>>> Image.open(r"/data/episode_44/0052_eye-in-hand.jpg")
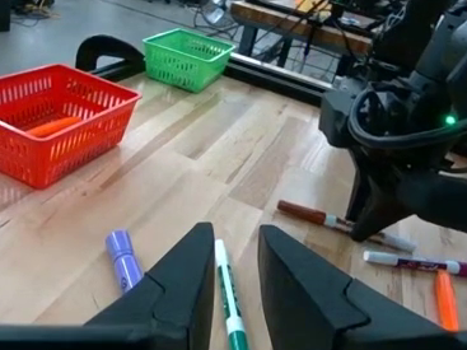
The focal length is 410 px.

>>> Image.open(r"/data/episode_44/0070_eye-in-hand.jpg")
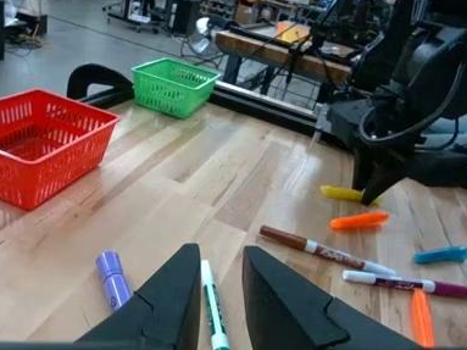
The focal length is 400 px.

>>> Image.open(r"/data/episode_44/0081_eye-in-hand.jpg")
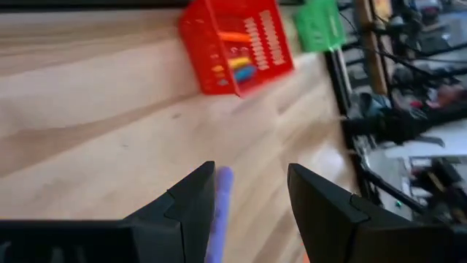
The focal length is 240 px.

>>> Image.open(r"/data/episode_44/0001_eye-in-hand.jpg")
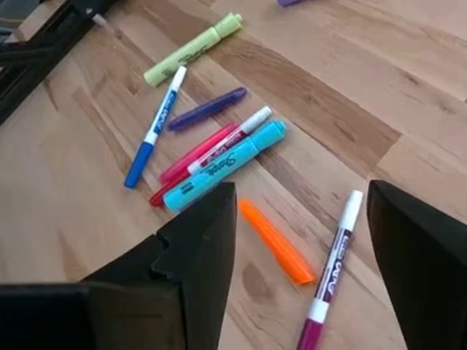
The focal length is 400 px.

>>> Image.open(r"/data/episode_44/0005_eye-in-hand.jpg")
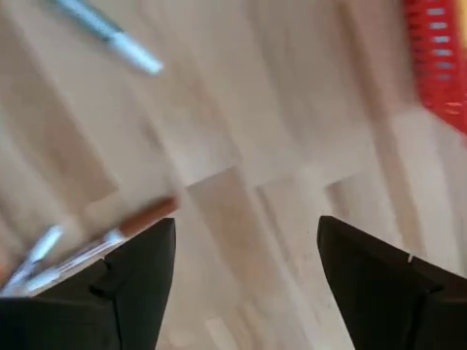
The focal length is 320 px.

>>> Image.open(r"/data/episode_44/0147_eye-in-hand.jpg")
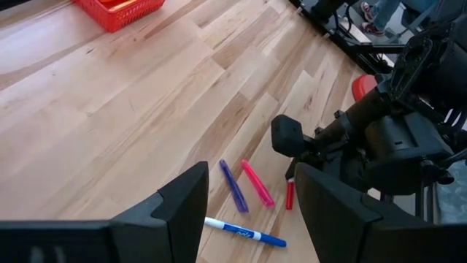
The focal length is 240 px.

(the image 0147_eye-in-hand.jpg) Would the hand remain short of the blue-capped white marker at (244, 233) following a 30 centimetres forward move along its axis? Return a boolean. false
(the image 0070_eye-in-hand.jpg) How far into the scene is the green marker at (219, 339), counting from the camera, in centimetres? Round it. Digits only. 26
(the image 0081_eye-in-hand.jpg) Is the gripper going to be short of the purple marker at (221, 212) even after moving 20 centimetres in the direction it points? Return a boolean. false
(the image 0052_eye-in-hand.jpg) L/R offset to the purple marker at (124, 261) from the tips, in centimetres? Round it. 7 to the left
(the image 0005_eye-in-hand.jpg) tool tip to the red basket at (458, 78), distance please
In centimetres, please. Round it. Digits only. 15
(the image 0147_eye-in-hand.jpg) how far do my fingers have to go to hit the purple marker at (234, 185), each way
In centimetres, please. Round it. 1 to the left; 14 down; 22 forward
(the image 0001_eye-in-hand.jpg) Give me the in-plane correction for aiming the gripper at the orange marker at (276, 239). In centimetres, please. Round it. 0 to the left; 12 down
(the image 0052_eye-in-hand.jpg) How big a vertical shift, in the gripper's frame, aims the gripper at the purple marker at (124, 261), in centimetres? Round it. 10 down
